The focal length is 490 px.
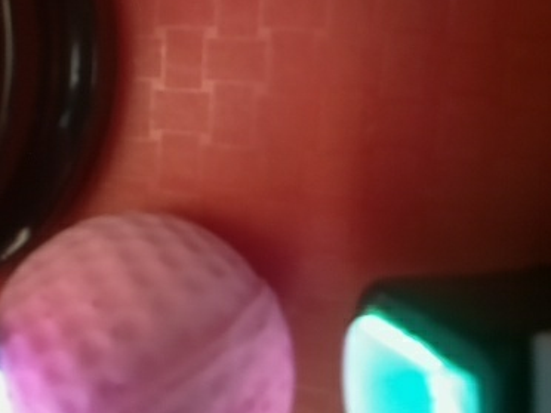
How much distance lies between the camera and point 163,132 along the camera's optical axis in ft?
0.250

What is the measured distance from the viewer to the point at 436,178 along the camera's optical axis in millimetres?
75

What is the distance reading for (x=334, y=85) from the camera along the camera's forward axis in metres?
0.073

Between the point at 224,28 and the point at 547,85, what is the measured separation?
46 mm

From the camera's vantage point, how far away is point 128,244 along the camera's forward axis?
2.31 inches

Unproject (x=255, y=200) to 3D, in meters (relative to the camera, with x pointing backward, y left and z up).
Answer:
(-0.077, 0.003, 0.001)

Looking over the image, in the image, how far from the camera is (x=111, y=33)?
2.82 inches

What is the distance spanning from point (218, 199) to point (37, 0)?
39 millimetres

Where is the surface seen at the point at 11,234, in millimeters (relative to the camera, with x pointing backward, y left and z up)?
(-70, 40, -5)

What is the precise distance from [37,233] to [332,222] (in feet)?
0.152

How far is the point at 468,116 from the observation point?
73 mm

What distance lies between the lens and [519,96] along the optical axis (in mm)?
72

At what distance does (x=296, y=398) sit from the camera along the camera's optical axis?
0.083 m

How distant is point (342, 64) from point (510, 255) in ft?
0.120

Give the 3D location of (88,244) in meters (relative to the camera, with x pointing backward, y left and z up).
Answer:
(-0.058, 0.023, -0.005)

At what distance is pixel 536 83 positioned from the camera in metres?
0.072
